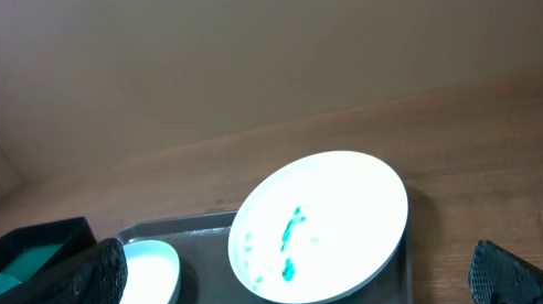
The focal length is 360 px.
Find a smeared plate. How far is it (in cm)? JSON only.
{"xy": [317, 229], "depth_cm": 36.1}
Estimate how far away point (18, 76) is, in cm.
76.6
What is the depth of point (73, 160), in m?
0.861
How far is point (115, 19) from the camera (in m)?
0.646
